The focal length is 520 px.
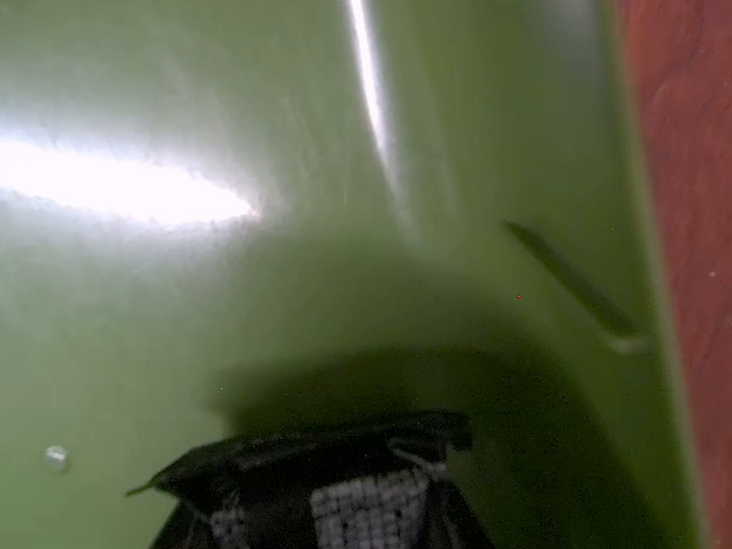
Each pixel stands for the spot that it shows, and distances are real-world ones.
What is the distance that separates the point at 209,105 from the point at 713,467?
0.156 meters

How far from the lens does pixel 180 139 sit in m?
0.075

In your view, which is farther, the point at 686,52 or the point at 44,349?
the point at 686,52

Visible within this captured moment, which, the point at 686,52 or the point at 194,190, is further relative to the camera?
the point at 686,52

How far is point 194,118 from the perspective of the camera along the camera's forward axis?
0.243ft

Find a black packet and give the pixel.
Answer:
(353,528)

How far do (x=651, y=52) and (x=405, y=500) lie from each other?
0.435ft

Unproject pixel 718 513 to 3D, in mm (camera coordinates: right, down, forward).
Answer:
(93, 58, 153)

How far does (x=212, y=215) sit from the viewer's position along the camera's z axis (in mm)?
78

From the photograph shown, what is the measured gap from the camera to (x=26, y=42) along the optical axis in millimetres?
72

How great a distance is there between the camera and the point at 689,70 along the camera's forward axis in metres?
0.146

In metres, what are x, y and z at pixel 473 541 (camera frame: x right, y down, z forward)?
(0.015, 0.035, 0.080)

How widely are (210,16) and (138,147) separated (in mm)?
21

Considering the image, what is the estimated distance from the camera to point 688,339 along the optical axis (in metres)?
0.150

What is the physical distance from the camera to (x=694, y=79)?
5.77 inches

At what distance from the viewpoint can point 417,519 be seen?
3.44 inches
